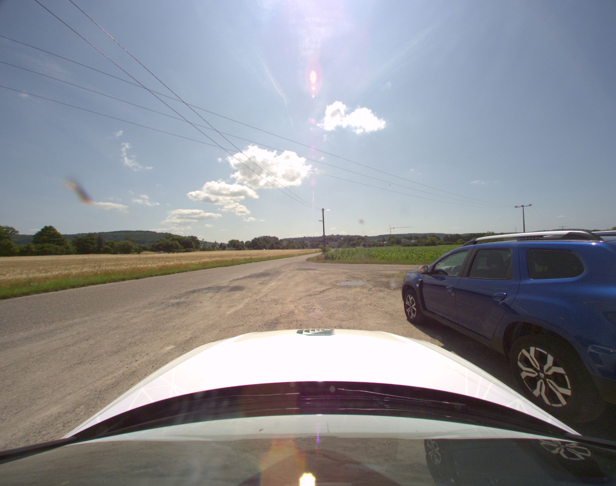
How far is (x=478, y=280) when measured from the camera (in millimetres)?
2979

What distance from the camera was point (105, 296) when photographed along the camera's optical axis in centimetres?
732

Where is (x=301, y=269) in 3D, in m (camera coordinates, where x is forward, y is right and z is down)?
(15.60, -0.71, 1.89)

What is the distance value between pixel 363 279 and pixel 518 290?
8503 mm

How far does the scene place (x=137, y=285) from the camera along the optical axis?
9740mm

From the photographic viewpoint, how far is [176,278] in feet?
38.1

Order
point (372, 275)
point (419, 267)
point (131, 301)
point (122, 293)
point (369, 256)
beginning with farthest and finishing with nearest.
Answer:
point (369, 256) → point (372, 275) → point (122, 293) → point (131, 301) → point (419, 267)

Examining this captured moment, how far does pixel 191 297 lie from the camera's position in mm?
7379

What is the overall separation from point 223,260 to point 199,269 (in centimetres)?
572

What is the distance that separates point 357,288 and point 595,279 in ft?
22.2

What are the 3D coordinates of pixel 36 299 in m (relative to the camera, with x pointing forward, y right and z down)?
(7.07, -8.45, 1.76)

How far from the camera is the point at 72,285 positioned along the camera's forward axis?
8961 mm

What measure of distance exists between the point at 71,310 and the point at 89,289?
402 centimetres

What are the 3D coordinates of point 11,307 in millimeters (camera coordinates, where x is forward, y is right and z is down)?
(5993, -7835, 1705)

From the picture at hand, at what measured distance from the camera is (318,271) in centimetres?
1447

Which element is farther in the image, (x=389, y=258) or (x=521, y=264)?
(x=389, y=258)

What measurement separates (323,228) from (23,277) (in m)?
34.9

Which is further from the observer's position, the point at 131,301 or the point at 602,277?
the point at 131,301

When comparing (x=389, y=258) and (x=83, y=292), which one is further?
(x=389, y=258)

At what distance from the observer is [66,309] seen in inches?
230

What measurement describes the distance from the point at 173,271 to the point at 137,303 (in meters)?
10.5

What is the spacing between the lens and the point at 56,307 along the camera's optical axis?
605cm

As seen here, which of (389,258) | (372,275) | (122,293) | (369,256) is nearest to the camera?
(122,293)
